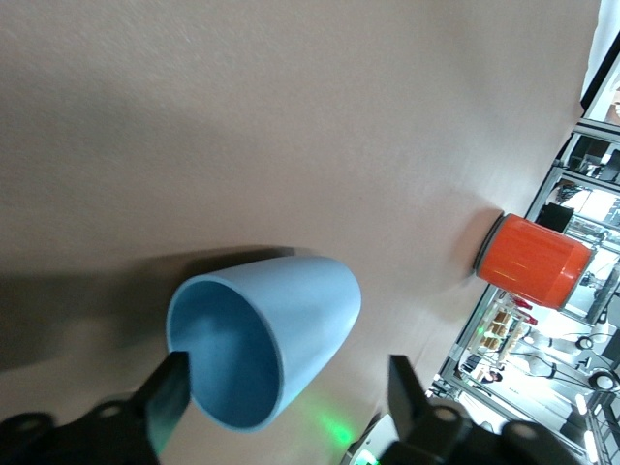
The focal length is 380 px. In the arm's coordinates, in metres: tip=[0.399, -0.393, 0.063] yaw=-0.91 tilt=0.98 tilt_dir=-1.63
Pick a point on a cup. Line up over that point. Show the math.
Cup: pixel (276, 339)
Where the gripper would land: (289, 378)
Error right in the image ~ 0.000 m
Error up in the image ~ 0.021 m
Image right, in the arm's axes = (cos(yaw), sin(yaw)) = (cos(-0.91), sin(-0.91)) = (0.614, -0.790)
Image up, in the arm's axes = (-sin(yaw), cos(yaw)) = (0.790, 0.614)
Move = error right * image right + error up * image up = 0.000 * (0.614, -0.790) + 0.021 * (0.790, 0.614) = (0.017, 0.013) m
Target = tip + move = (0.399, -0.393) + (0.017, 0.013) = (0.416, -0.380) m
Distance to move = sqrt(0.017**2 + 0.013**2) = 0.021 m
Lined up to begin with (within 0.02 m)? 0.021 >= 0.02, so no
